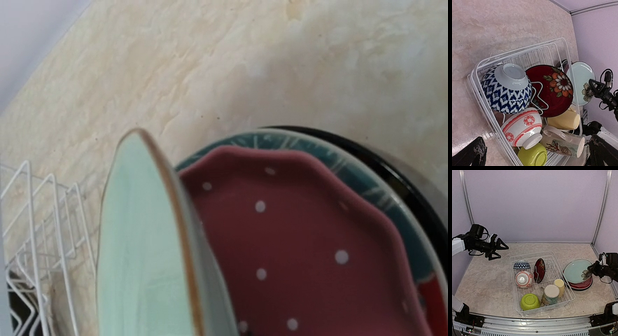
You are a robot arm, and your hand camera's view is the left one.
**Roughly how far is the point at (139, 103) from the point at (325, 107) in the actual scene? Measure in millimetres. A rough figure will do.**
191

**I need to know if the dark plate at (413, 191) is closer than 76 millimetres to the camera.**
no

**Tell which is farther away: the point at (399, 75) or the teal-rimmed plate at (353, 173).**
point at (399, 75)

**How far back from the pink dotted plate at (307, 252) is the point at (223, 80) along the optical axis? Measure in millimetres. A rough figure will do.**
108

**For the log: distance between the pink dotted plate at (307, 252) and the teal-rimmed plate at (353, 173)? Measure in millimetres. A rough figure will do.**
43

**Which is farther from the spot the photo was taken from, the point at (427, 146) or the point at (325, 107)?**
point at (325, 107)

